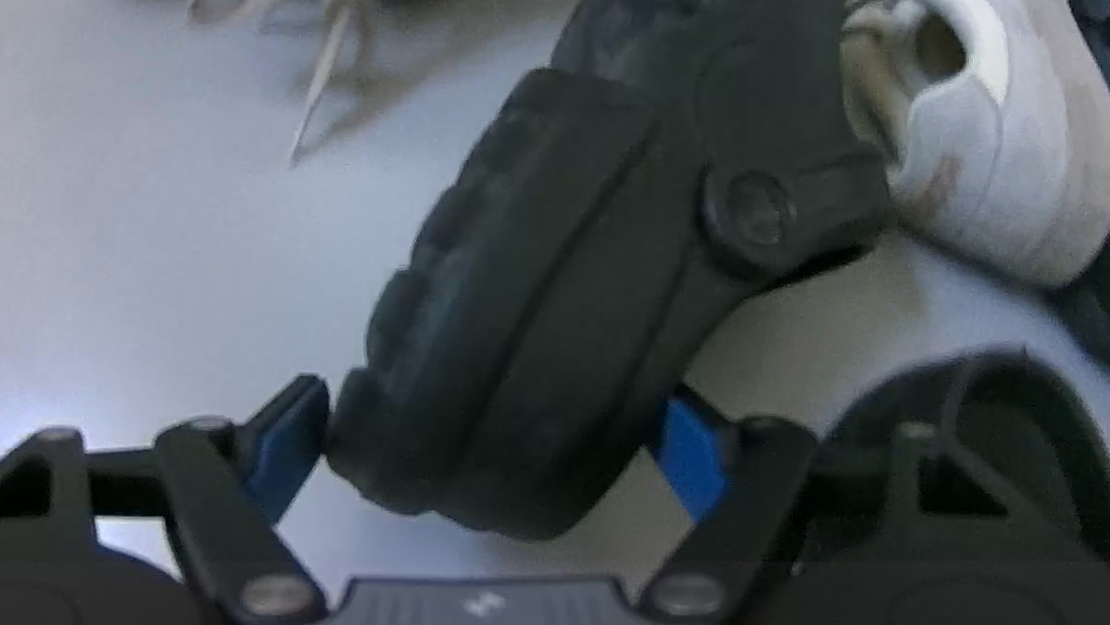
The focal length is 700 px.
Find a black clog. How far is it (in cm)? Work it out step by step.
Position in the image: (613, 162)
Opposite edges: (496, 115), (754, 296)
Size in pixels = sqrt((754 - 496)^2 + (296 - 115)^2) = 315 px
True size: about 6.5 cm
Distance from the camera = focal length * true size / size in pixels = 700 * 6.5 / 315 = 14.4 cm
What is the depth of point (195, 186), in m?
0.261
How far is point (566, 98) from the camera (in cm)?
14.0
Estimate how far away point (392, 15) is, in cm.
31.5
